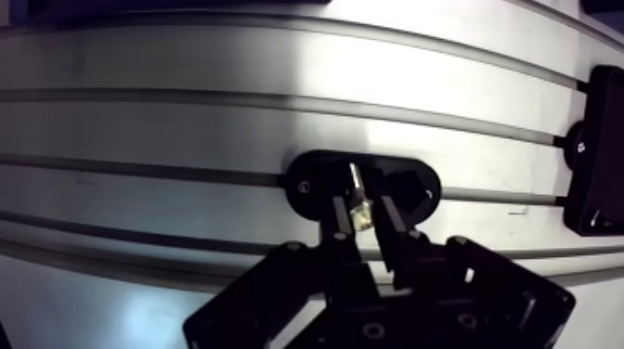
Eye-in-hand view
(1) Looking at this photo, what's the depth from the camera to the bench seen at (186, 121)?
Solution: 215 mm
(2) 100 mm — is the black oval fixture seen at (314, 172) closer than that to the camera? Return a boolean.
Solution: False
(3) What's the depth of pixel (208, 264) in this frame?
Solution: 243 mm
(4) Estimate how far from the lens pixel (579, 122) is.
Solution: 225 mm
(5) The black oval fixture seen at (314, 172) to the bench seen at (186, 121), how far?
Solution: 87 mm
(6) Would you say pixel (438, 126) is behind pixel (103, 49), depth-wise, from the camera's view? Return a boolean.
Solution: True
